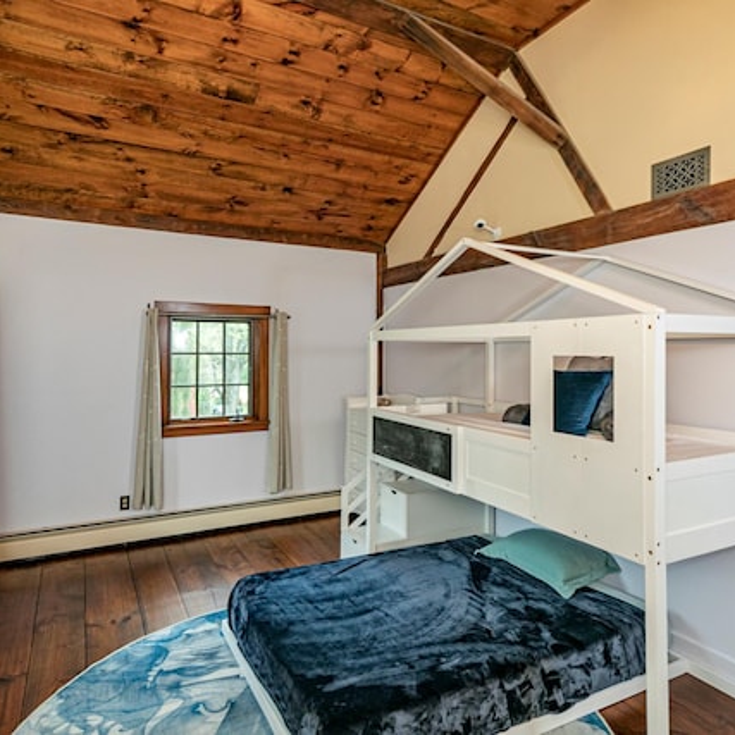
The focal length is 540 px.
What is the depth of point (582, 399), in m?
1.971
